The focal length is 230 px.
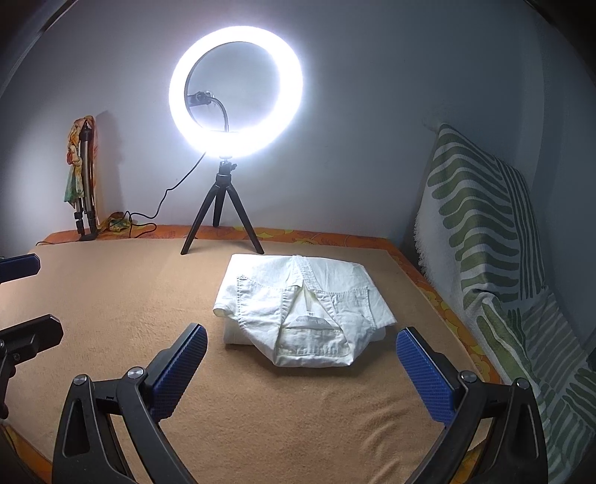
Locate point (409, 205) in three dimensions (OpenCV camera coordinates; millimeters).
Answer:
(338, -164, 642)

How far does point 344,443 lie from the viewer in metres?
0.185

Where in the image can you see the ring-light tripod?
(219, 204)

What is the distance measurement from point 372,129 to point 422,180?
226mm

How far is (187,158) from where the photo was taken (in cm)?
44.8

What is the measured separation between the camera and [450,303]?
1.599ft

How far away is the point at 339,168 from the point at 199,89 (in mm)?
388

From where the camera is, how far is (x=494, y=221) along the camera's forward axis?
1.462 ft

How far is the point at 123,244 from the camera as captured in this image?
42.6 cm

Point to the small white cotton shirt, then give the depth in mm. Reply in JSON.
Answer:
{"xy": [304, 311], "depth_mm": 316}

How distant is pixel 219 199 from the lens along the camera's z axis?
493 millimetres

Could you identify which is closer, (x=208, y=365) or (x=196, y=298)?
(x=208, y=365)

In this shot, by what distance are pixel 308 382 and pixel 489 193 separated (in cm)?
66.3

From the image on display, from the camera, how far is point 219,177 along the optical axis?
42.5 cm

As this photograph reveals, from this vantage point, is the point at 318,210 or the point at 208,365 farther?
the point at 318,210

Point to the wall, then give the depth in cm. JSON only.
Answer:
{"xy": [372, 111], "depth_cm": 48.0}

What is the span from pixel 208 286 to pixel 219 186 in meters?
0.204

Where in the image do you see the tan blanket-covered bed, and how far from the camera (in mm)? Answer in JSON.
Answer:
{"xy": [111, 290], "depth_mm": 312}

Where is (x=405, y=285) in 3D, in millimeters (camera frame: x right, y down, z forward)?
(239, 61, 486)

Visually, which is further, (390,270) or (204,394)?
(390,270)

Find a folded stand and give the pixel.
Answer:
(85, 178)

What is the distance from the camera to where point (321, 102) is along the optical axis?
1.499 ft
